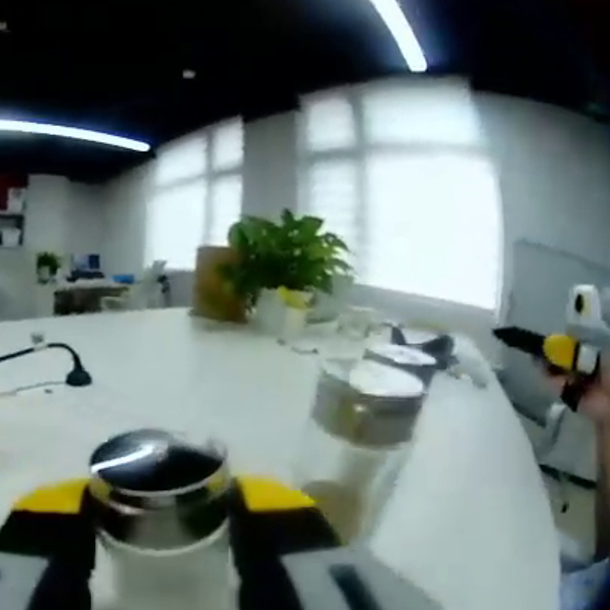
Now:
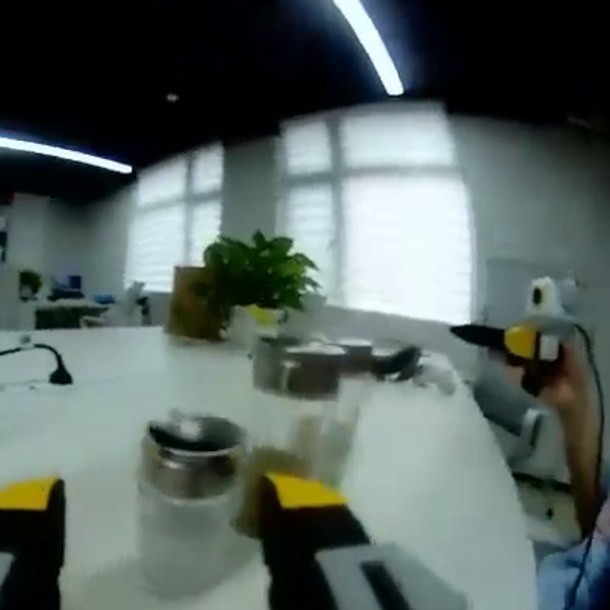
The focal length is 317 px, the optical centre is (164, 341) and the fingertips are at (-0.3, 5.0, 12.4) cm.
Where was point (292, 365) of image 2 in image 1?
[363, 409]
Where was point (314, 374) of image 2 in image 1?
[385, 418]
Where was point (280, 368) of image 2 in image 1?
[349, 410]
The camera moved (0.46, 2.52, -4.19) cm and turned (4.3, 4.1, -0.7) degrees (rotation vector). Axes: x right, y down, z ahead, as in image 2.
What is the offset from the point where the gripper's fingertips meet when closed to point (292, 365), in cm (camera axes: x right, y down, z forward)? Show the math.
In image 1: (363, 409)
Lens distortion: too large to triangulate
Depth: about 15.4 cm
Right of the camera: about 6.6 cm
Down from the camera: about 1.2 cm
From the fingertips = (right, down, depth) - fingertips = (6.6, 1.2, 15.4) - (-0.3, 5.0, 12.4) = (6.9, -3.8, 3.0) cm
Would the fingertips close on that exact spot? no
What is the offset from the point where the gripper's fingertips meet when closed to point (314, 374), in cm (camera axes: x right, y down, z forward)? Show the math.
In image 1: (385, 418)
Lens distortion: too large to triangulate
Depth: about 15.0 cm
Right of the camera: about 7.7 cm
Down from the camera: about 1.7 cm
From the fingertips = (right, down, depth) - fingertips = (7.7, 1.7, 15.0) - (-0.3, 5.0, 12.4) = (8.0, -3.3, 2.6) cm
Would the fingertips close on that exact spot? no
